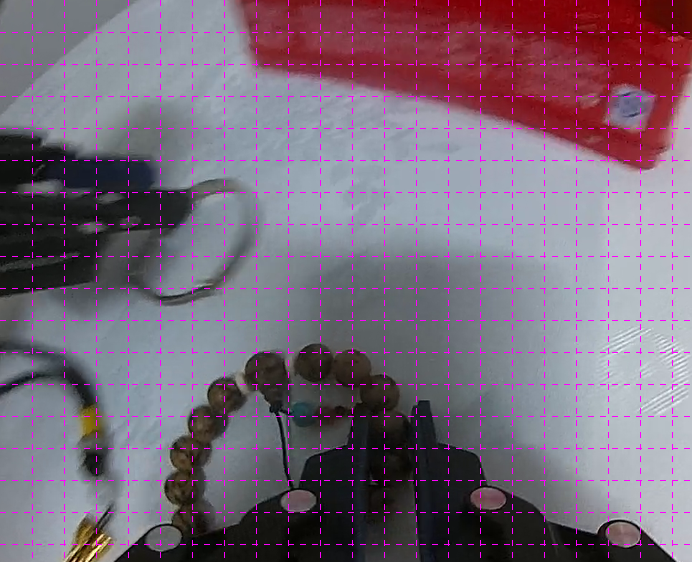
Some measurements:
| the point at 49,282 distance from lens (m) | 0.114 |
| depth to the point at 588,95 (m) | 0.149 |
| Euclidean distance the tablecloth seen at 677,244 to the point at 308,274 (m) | 0.144 |
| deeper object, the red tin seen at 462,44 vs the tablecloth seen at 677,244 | red tin |
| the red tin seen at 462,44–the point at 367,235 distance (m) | 0.096 |
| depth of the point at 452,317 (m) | 0.139 |
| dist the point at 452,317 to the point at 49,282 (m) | 0.129 |
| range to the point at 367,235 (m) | 0.163 |
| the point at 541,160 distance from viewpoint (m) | 0.170 |
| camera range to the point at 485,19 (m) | 0.151 |
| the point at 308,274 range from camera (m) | 0.159 |
